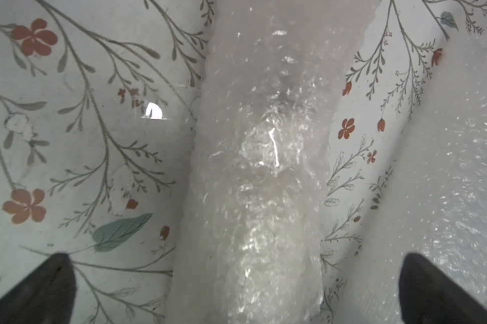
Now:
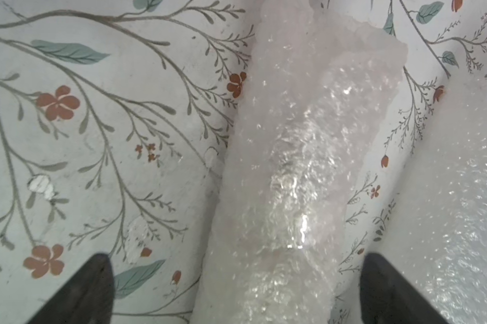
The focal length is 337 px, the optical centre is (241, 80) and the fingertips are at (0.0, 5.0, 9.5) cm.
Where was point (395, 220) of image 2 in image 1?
[392, 186]
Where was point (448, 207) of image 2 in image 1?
[445, 169]
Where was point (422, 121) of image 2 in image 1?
[420, 85]
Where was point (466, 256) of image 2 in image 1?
[464, 218]
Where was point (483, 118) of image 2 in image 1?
[482, 76]
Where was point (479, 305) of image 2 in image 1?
[477, 268]
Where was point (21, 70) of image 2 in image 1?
out of view
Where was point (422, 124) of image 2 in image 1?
[420, 88]
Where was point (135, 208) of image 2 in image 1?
[120, 157]
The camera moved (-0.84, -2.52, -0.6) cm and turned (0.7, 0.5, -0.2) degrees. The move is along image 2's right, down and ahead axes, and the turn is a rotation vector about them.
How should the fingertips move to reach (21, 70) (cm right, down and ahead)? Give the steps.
Same point in image 1: out of view, so can't triangulate
Depth by eye ~ 13.9 cm
Right of the camera = (x - centre x) * depth / focal length = (21 - 241) * 13.9 / 337 = -9.1 cm
Down from the camera = (y - centre y) * depth / focal length = (70 - 80) * 13.9 / 337 = -0.4 cm
From the fingertips = (right, down, depth) - fingertips = (-9.1, -0.4, 13.9) - (0.0, 5.0, 9.5) = (-9.1, -5.4, 4.4) cm
Between the fingers? no
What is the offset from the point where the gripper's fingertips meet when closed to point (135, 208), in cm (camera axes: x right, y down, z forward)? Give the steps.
Same point in image 1: (120, 157)
Lens distortion: small
With the camera's turn undone = (120, 157) rotated by (-0.7, -0.5, 0.2) degrees = (116, 161)
Shift in y = 161 - 208 = -47 px
Pixels from centre = 161 - 80 = 81 px
Depth = (focal length * move down - pixels from centre * move ahead) / shift = (337 * (-2.52) - 81 * (-0.6)) / (-47) = (-849.24 - (-48.6)) / (-47) = -800.64 / (-47) = 17.0 cm
Right of the camera ~ -5.3 cm
Down from the camera ~ 6.1 cm
From the fingertips = (right, down, depth) - fingertips = (-5.3, 6.1, 17.0) - (0.0, 5.0, 9.5) = (-5.3, 1.1, 7.5) cm
Between the fingers? no
